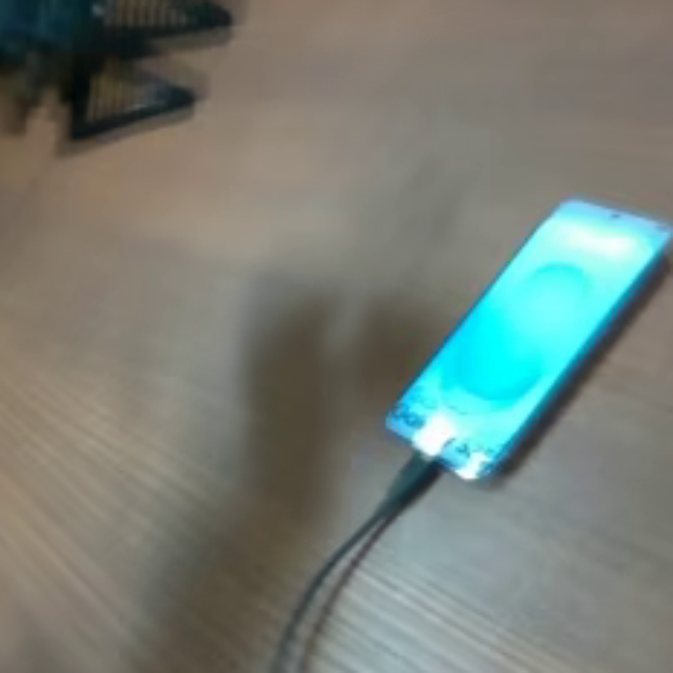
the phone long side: 16 cm.
